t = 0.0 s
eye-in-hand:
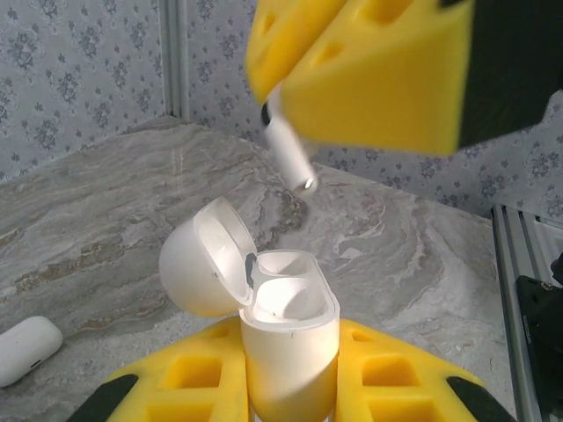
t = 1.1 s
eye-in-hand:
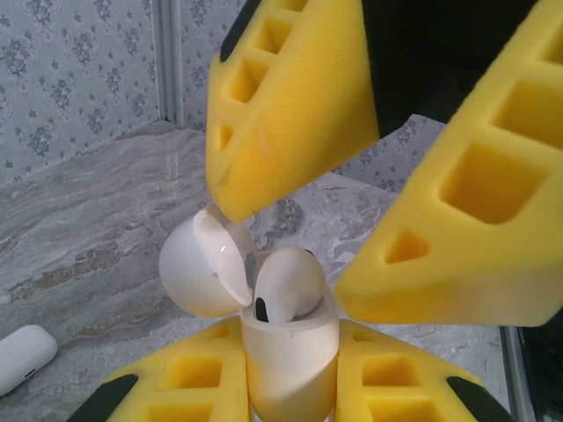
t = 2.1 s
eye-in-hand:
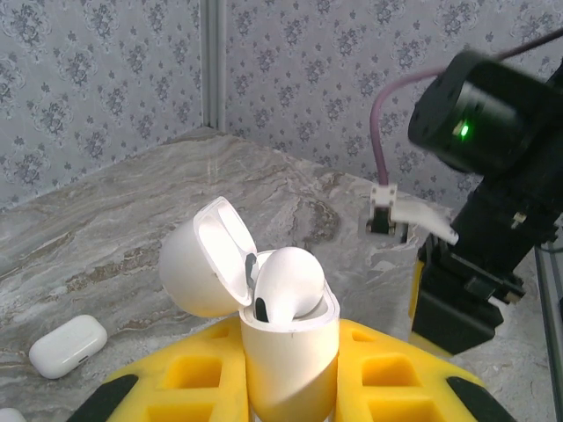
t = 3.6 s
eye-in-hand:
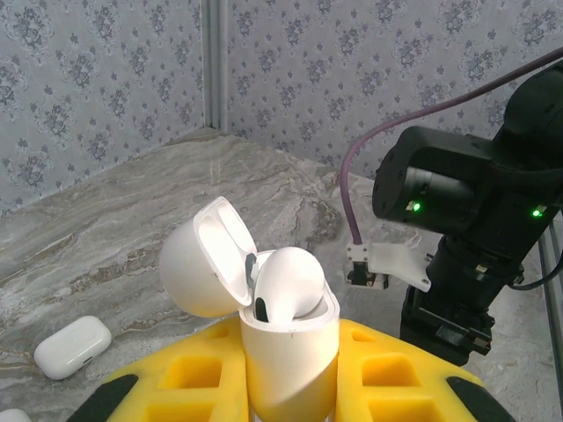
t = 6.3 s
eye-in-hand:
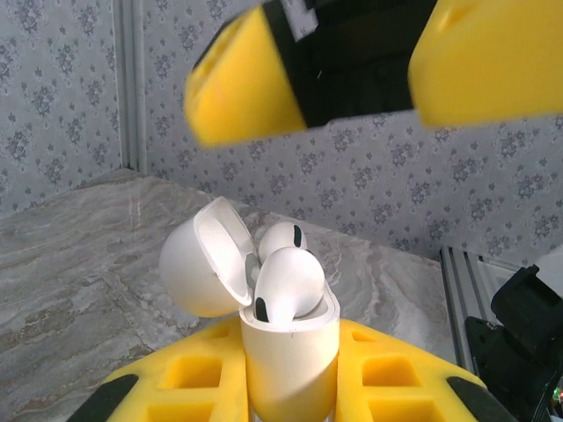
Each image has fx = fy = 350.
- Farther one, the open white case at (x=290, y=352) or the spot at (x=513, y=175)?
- The spot at (x=513, y=175)
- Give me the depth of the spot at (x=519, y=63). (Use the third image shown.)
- Approximately 55.7 cm
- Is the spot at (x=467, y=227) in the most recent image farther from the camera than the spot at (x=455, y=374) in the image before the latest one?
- Yep
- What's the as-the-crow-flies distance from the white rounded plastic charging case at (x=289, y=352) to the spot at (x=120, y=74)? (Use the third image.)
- Approximately 67.6 cm
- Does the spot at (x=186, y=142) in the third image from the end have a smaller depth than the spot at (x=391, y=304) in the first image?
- Nope
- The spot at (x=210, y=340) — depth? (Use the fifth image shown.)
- Approximately 8.0 cm
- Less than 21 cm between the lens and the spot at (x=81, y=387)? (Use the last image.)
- Nope
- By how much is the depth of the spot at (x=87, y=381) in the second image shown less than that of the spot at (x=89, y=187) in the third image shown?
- 26.1 cm
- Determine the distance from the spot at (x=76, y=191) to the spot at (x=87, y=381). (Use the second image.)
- Approximately 32.2 cm
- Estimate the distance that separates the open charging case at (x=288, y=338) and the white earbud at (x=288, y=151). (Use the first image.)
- Approximately 3.6 cm
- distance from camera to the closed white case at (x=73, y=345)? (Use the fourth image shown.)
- Approximately 31.6 cm
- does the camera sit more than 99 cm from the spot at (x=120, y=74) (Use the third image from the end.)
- Nope
